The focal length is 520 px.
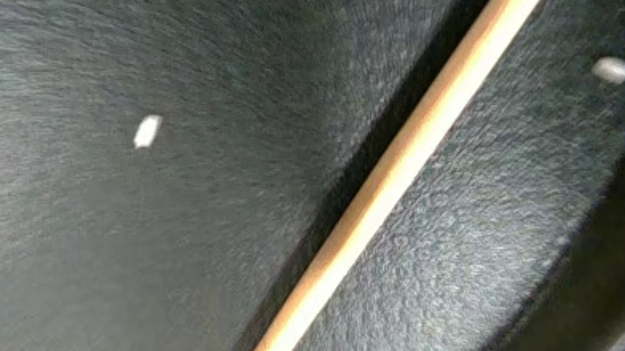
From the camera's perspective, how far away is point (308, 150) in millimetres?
107

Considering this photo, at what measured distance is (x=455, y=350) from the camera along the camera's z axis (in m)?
0.135

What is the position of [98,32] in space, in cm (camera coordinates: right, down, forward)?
(-4.0, -2.7, 9.5)

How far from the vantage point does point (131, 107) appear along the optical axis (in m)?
0.102

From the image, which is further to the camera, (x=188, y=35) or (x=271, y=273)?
(x=271, y=273)

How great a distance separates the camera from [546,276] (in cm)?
12.4

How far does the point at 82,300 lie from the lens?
0.126m

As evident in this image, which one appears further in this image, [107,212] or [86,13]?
[107,212]

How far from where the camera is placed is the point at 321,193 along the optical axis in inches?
4.42

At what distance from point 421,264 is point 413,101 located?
0.129 feet

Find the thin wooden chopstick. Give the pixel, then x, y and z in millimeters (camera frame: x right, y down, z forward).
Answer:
(396, 182), at (17, 2, 111)

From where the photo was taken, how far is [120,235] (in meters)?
0.117

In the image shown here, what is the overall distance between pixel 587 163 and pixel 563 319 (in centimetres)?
4.4

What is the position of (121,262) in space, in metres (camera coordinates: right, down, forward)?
(-0.046, 0.021, 0.121)

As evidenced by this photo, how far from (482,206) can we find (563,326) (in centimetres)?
4.4

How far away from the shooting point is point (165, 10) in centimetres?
9.4

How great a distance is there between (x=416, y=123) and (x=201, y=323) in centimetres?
7.3
